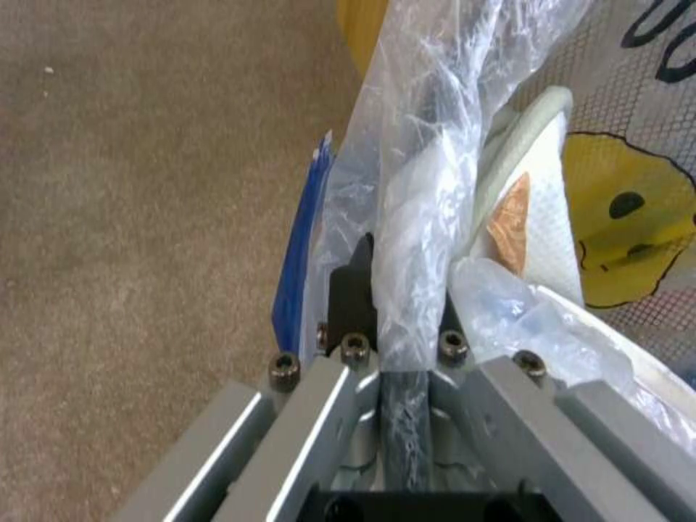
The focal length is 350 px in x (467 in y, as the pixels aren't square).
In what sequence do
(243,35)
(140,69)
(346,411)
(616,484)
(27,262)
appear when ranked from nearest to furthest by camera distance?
(616,484) → (346,411) → (27,262) → (140,69) → (243,35)

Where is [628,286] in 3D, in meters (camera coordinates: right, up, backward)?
(0.164, -0.010, -0.204)

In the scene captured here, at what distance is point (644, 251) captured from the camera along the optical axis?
195mm

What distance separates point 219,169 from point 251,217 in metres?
0.079

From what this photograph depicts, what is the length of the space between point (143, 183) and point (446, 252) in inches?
19.96

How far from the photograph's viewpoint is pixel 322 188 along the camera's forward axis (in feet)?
0.538

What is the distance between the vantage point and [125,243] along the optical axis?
0.456 metres

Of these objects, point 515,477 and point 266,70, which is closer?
point 515,477

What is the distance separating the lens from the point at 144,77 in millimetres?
564

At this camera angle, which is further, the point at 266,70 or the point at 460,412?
the point at 266,70

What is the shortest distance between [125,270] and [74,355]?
0.090 m

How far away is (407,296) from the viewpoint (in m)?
0.098

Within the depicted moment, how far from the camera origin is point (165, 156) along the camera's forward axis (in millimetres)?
515

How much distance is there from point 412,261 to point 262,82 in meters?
0.574

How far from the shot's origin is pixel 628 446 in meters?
0.068

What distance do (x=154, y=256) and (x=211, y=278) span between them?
0.077 m

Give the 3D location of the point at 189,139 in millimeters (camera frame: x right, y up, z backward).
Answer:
(-238, 140, -532)

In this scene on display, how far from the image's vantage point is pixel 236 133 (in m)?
0.551

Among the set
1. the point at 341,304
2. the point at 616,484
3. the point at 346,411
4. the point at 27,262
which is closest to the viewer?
the point at 616,484

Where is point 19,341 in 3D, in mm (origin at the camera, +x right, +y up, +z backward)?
(-369, -66, -395)

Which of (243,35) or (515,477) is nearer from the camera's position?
(515,477)

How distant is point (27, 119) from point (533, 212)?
65.9 centimetres

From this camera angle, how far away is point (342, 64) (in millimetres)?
646
